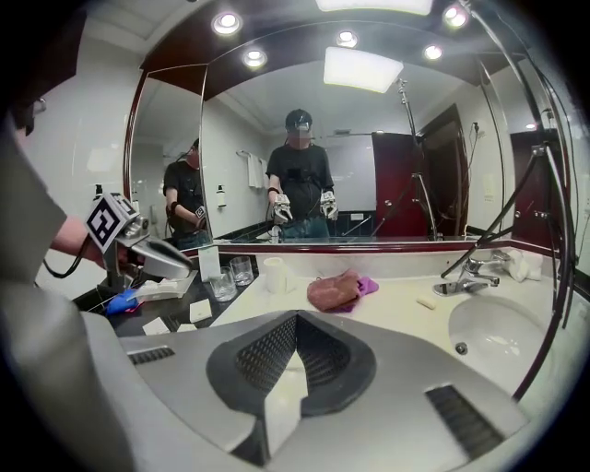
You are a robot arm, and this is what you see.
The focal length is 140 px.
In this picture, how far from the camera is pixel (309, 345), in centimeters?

Approximately 7.9 centimeters.

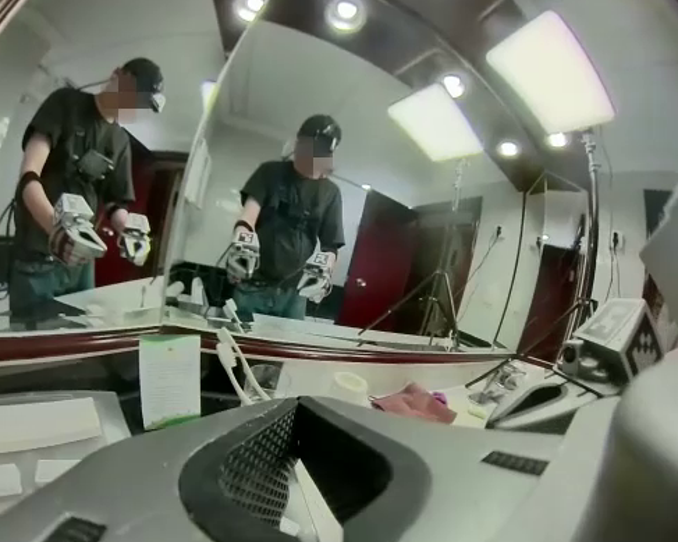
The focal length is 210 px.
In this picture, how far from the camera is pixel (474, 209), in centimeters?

Approximately 169.8 centimeters.

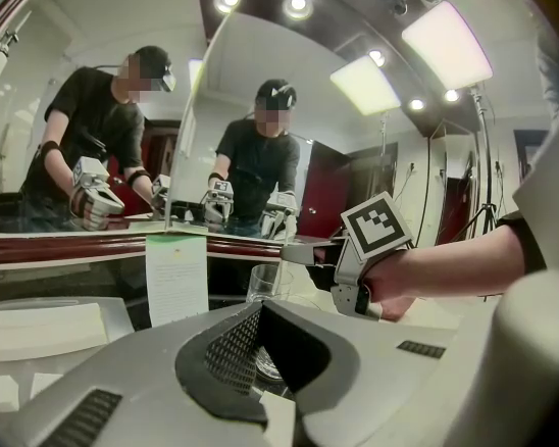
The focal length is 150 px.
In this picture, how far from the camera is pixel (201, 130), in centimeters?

Approximately 136.4 centimeters.

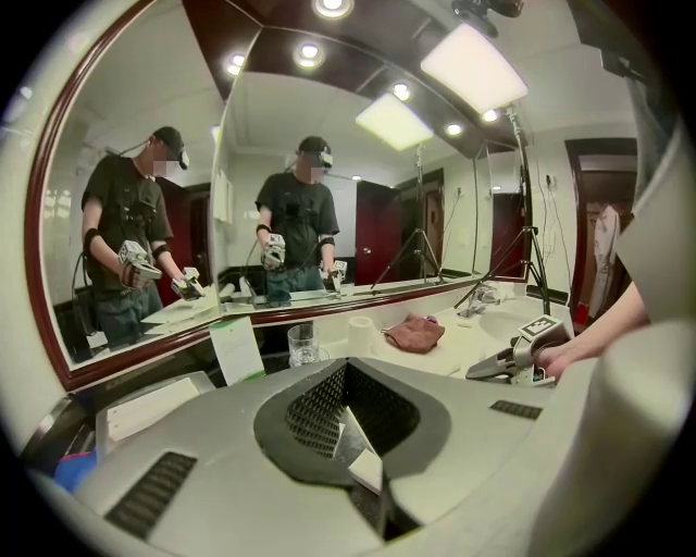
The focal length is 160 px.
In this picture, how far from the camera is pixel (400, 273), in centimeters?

Approximately 231.6 centimeters.

